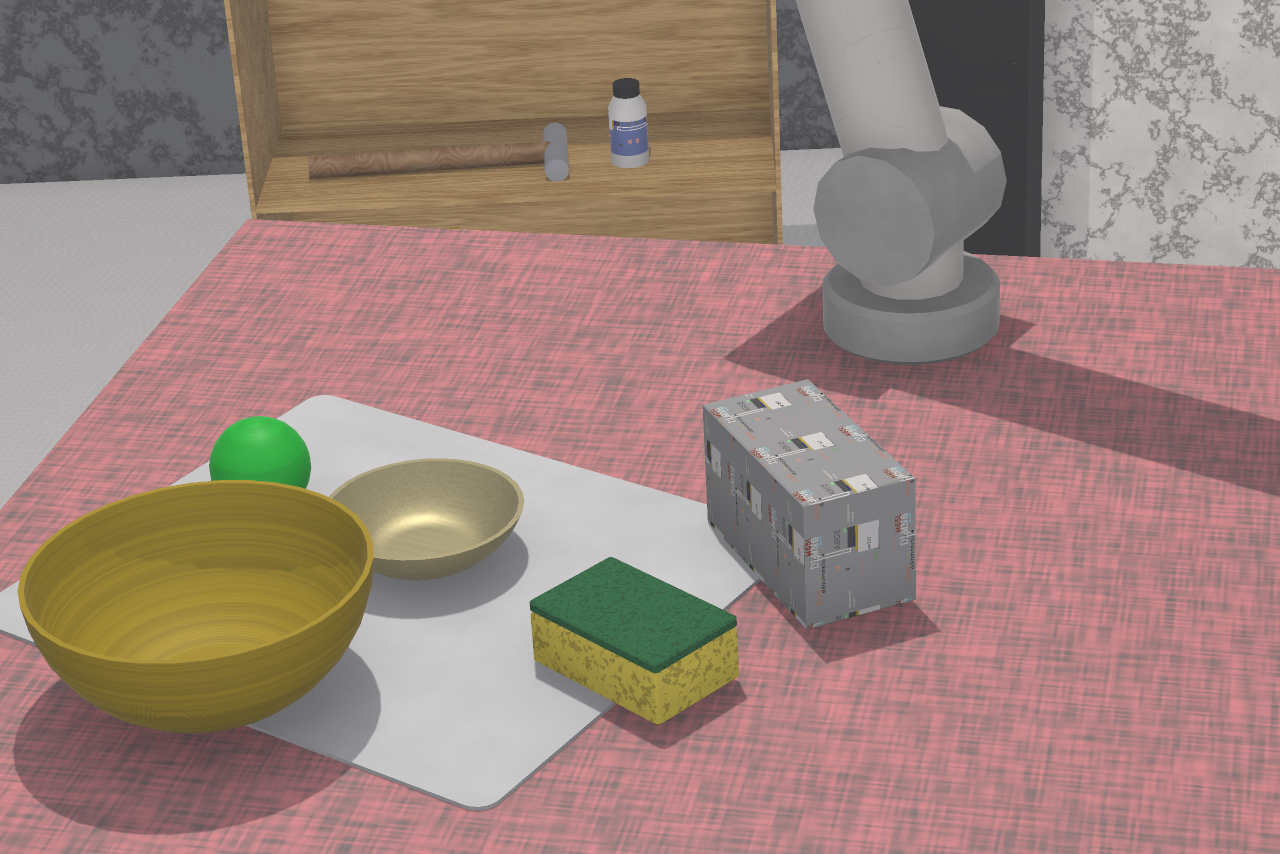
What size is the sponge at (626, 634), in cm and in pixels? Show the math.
Real size ≈ 10.4 cm
Edges: (543, 593), (725, 684)
Size in the image = √((725 − 543)² + (684 − 593)²) = 203 px
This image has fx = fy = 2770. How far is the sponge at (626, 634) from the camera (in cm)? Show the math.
Depth = focal length × real size / size in the image = 2770 × 10.4 / 203 = 141.9 cm
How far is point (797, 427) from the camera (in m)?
1.47
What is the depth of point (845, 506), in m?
1.41
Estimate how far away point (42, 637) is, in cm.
132.7
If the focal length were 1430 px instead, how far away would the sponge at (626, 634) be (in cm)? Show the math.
Depth = focal length × real size / size in the image = 1430 × 10.4 / 203 = 73.3 cm
